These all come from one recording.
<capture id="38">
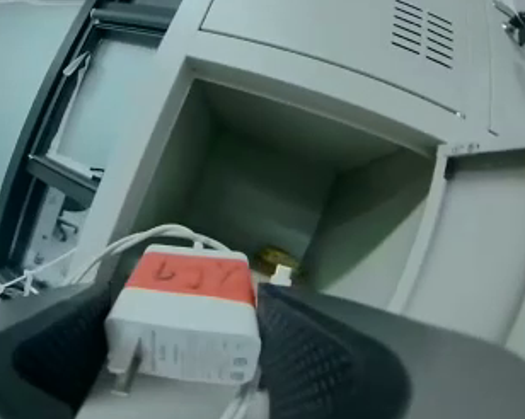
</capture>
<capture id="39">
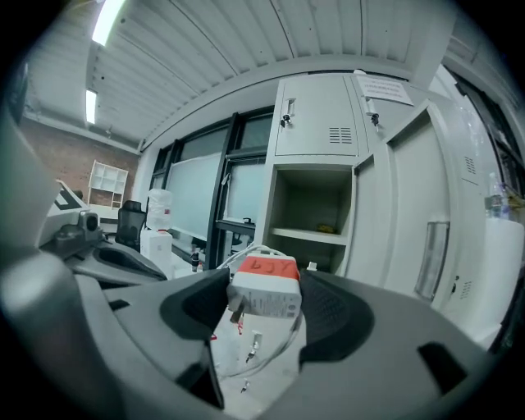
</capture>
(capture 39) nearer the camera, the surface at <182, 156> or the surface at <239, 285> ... surface at <239, 285>
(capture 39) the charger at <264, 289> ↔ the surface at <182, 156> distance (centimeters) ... 293.2
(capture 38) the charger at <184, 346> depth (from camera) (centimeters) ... 8.3
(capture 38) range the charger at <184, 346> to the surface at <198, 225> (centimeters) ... 54.6
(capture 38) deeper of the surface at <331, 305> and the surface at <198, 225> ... surface at <198, 225>
